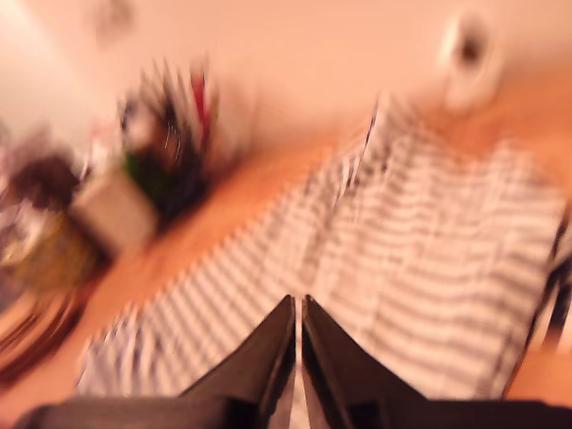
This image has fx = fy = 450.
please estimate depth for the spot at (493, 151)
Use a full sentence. The distance from the camera to the spot at (493, 151) is 54.7 cm.
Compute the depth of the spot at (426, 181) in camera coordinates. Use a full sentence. From where the picture was taken, the spot at (426, 181) is about 56.0 cm away.
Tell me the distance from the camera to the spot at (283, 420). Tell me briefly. The depth of the spot at (283, 420) is 10.2 cm.
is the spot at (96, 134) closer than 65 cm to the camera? no
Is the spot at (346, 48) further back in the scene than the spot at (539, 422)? yes
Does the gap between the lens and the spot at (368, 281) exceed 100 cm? no
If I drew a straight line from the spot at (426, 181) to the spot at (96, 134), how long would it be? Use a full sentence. The distance from the spot at (426, 181) to the spot at (96, 134) is 77.9 cm.
